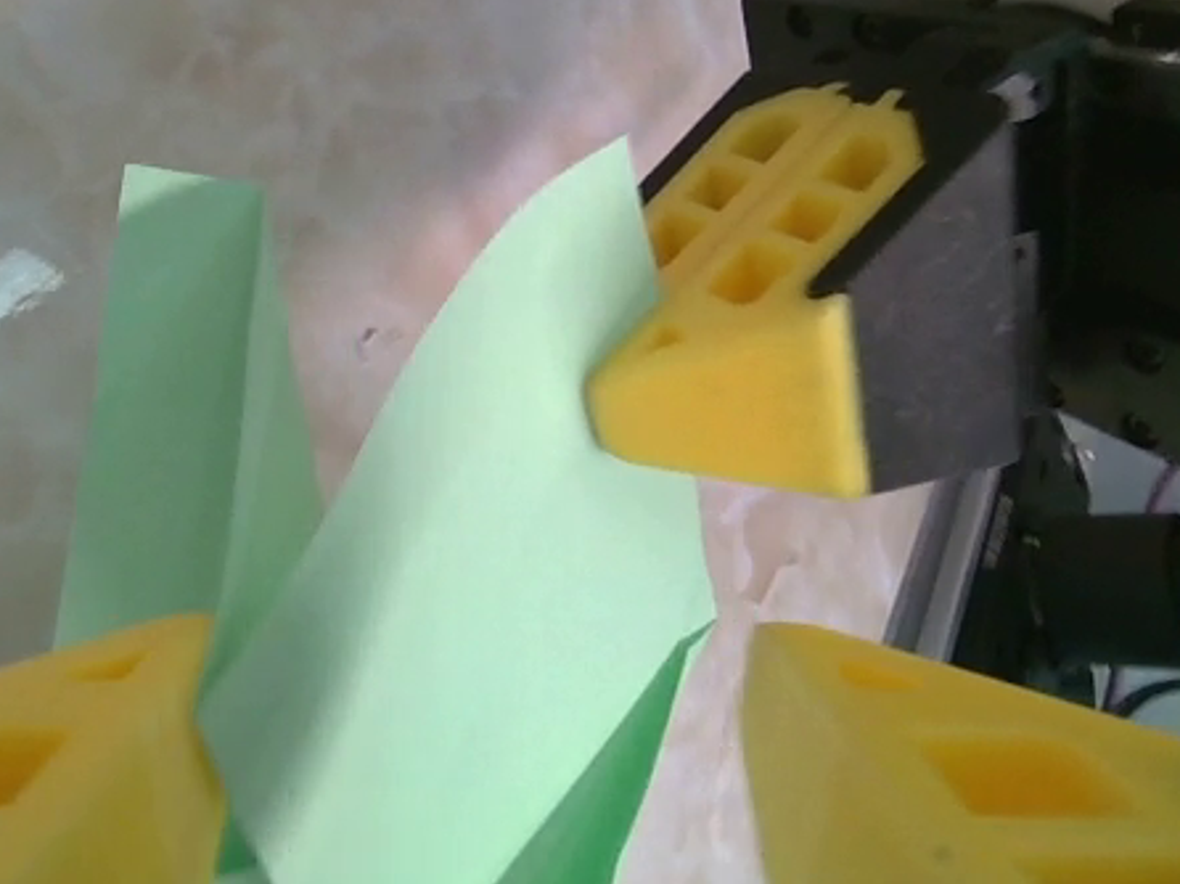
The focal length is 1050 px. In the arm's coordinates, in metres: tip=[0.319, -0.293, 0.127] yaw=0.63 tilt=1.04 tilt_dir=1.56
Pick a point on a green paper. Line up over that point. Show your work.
Green paper: pixel (496, 586)
Spot straight below the gripper: (4, 642)
Error right in the picture ≈ 0.026 m
Error up in the picture ≈ 0.008 m
Picture right, in the arm's axes = (cos(yaw), sin(yaw)) = (cos(0.63), sin(0.63)) = (0.808, 0.589)
Picture up, in the arm's axes = (-sin(yaw), cos(yaw)) = (-0.589, 0.808)
Move = error right · picture right + error up · picture up = 0.026 · (0.808, 0.589) + 0.008 · (-0.589, 0.808) = (0.016, 0.022) m
New position = tip + move = (0.319, -0.293) + (0.016, 0.022) = (0.335, -0.271) m
Distance to move = √(0.016² + 0.022²) = 0.027 m
Lined up already (within 0.02 m)? 0.027 ≥ 0.02, so no
